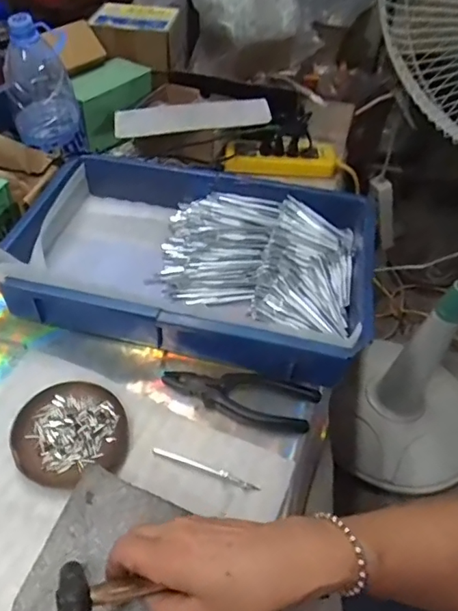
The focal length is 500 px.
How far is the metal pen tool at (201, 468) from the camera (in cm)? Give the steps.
Edge pixels: (152, 448), (259, 489)
Actual size parallel to the image plane ≈ 11.2 cm
Apparent size = sqrt((259 - 152)^2 + (489 - 448)^2) = 115 px
Depth = focal length * actual size / apparent size = 500 * 11.2 / 115 = 48.7 cm
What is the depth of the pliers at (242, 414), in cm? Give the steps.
Edge pixels: (165, 384), (307, 421)
Actual size parallel to the image plane ≈ 15.8 cm
Apparent size = sqrt((307 - 165)^2 + (421 - 384)^2) = 147 px
Depth = focal length * actual size / apparent size = 500 * 15.8 / 147 = 53.7 cm
